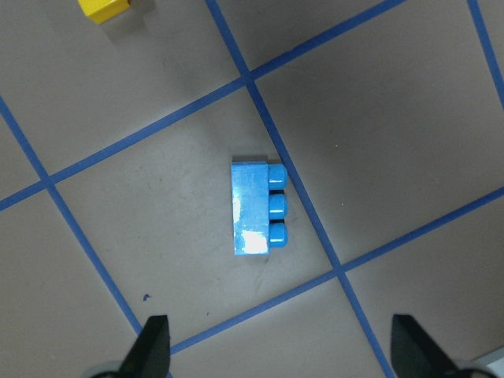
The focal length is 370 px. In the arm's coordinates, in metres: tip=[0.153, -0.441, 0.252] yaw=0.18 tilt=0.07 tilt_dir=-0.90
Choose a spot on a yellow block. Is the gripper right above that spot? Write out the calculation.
Yellow block: pixel (98, 12)
Where the gripper would land: (260, 209)
Error right in the picture ≈ -0.146 m
Error up in the picture ≈ 0.191 m
Picture right, in the arm's axes = (cos(yaw), sin(yaw)) = (cos(0.18), sin(0.18)) = (0.984, 0.179)
Picture up, in the arm's axes = (-sin(yaw), cos(yaw)) = (-0.179, 0.984)
Move = error right × picture right + error up × picture up = -0.146 × (0.984, 0.179) + 0.191 × (-0.179, 0.984) = (-0.178, 0.162) m
Goal = tip + move = (0.153, -0.441) + (-0.178, 0.162) = (-0.025, -0.279) m
Distance to move = √((-0.178)² + 0.162²) = 0.241 m
Lined up (within 0.02 m)? 0.241 ≥ 0.02, so no
